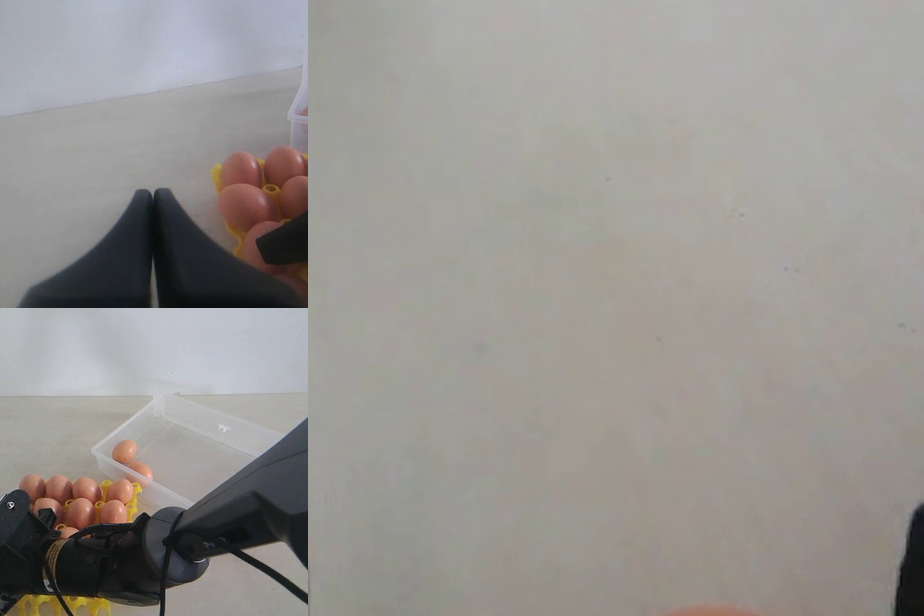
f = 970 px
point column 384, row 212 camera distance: 34.2 cm
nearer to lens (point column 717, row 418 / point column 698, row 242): Point column 717, row 418
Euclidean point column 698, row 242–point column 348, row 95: 18.6 cm
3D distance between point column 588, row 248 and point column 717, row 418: 8.7 cm
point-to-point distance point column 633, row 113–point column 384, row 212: 10.7 cm
